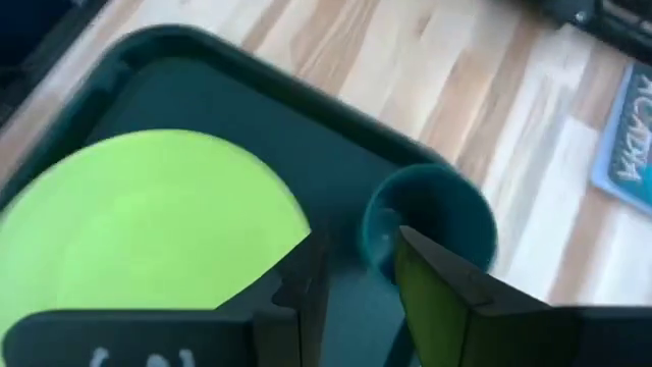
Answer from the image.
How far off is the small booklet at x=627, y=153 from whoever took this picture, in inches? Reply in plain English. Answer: The range from the camera to the small booklet at x=627, y=153 is 13.8 inches.
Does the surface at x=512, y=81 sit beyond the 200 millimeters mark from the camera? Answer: Yes.
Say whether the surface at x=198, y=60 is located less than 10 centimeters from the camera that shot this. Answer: No.
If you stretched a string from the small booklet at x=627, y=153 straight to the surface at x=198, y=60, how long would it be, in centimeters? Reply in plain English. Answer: The distance of the small booklet at x=627, y=153 from the surface at x=198, y=60 is about 45.3 centimeters.
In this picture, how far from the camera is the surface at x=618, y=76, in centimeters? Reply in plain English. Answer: The estimated depth of the surface at x=618, y=76 from the camera is 37.3 centimeters.
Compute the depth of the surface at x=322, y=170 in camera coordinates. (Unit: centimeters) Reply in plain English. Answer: Measured from the camera, the surface at x=322, y=170 is 30.8 centimeters away.
